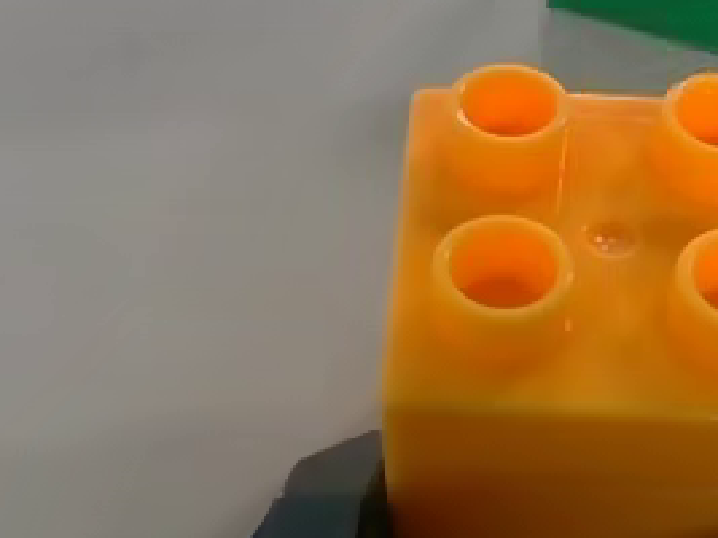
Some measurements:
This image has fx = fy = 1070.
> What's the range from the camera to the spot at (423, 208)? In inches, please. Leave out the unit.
3.3
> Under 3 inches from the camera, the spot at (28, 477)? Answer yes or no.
No.
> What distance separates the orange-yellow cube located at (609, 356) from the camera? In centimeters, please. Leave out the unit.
7.3
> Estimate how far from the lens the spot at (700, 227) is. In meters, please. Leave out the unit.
0.081
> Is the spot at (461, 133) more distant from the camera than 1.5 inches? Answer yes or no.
Yes.
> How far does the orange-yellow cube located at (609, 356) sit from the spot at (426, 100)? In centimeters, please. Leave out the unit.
3.1
